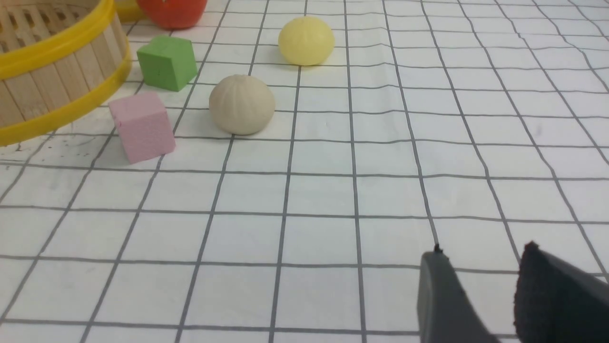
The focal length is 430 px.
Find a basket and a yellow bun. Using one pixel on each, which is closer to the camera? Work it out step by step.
Basket: pixel (64, 44), depth ≈ 33.2 cm
Yellow bun: pixel (305, 35), depth ≈ 40.7 cm
Depths: 33.2 < 40.7
Closer: basket
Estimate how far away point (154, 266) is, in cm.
25.8
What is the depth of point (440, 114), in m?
0.371
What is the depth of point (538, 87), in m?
0.404
